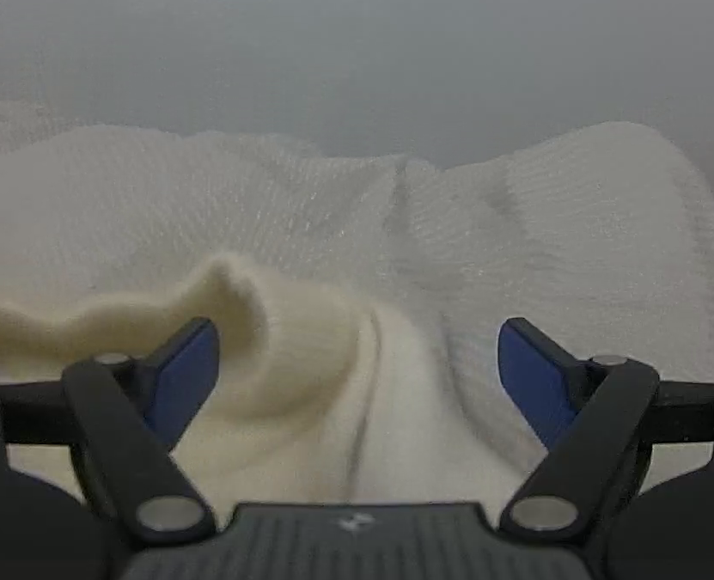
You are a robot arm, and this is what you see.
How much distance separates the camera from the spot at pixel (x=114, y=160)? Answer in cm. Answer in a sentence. The spot at pixel (x=114, y=160) sits 37.5 cm from the camera.
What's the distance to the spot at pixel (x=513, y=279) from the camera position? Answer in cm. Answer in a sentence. In this image, the depth of the spot at pixel (x=513, y=279) is roughly 28.2 cm.
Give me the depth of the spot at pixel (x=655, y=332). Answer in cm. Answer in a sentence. The spot at pixel (x=655, y=332) has a depth from the camera of 24.6 cm.
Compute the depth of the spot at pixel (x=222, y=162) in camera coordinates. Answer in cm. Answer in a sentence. The camera is separated from the spot at pixel (x=222, y=162) by 36.1 cm.
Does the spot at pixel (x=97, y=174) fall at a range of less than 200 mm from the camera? Nope.
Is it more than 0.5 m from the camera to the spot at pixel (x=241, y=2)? Yep.
